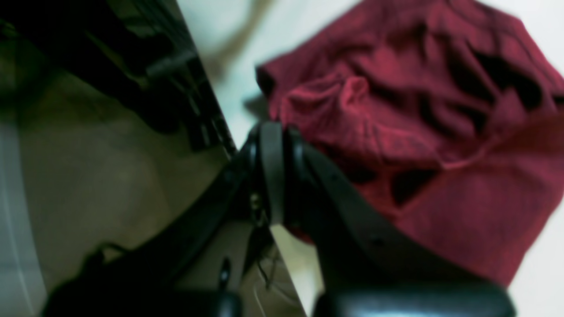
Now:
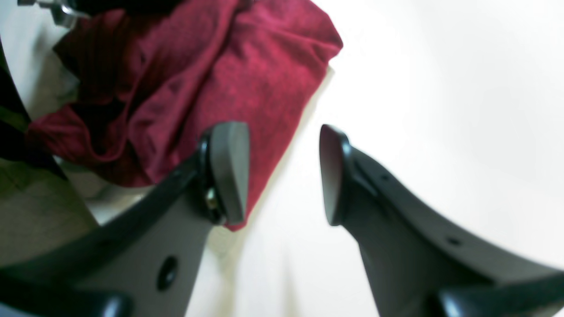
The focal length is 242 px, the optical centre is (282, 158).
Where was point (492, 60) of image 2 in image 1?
out of view
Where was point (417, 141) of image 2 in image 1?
out of view
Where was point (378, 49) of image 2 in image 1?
out of view
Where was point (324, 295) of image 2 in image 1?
out of view
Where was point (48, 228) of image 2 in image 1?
[123, 162]
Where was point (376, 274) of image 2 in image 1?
on the gripper
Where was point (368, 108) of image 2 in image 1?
out of view
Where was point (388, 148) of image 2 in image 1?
out of view
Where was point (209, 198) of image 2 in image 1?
on the gripper
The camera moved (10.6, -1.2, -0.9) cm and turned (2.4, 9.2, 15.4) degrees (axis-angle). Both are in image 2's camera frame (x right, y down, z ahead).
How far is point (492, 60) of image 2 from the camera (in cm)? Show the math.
In image 1: out of view, so can't triangulate
Estimated depth ≈ 22.4 cm
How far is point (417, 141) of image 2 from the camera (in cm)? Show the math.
In image 1: out of view, so can't triangulate
Estimated depth ≈ 20.1 cm
